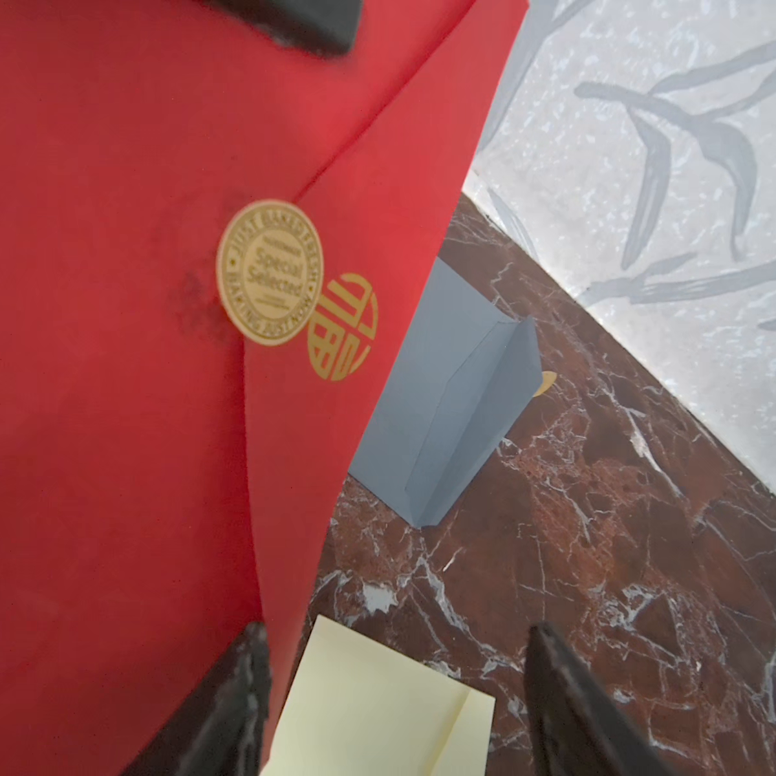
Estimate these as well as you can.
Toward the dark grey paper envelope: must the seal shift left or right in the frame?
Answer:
right
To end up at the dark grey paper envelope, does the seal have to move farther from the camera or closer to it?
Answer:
farther
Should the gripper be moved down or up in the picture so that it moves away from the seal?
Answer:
down
